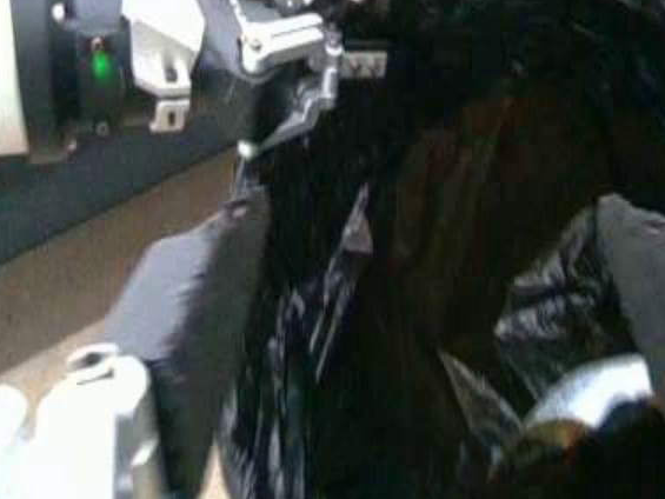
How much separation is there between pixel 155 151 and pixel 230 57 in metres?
0.454

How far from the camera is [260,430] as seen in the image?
27.5cm

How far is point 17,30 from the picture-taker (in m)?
0.226

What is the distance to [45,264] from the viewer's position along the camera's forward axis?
101.9 centimetres

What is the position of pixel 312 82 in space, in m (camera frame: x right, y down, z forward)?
(-0.009, -0.060, 0.274)

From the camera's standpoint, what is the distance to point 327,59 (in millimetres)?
275

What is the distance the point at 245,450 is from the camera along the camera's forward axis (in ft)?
0.863

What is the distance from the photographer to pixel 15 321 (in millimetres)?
951

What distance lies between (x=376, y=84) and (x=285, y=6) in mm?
67

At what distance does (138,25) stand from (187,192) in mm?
791

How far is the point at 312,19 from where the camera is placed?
0.271 meters

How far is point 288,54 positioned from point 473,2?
0.110 meters

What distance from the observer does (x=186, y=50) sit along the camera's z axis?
23.9cm

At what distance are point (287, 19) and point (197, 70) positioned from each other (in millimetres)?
48

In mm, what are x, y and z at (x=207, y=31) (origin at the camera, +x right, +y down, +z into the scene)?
(-52, -69, 244)

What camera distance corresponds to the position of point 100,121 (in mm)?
255

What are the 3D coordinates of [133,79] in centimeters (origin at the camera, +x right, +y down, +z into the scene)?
(-8.2, -5.3, 24.6)
